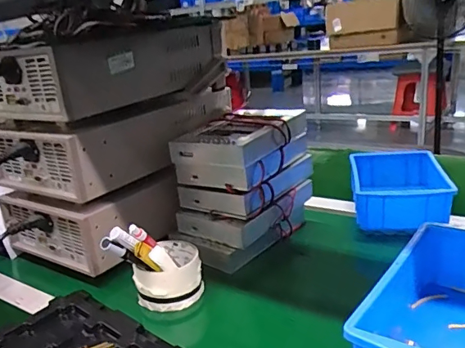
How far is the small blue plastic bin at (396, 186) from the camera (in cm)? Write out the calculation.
Edge pixels: (351, 189), (457, 189)
Actual size ≈ 17.3 cm
Size in the image = 457 - 351 = 106 px
Focal length ≈ 470 px
Depth = focal length · actual size / size in the image = 470 · 17.3 / 106 = 76.7 cm
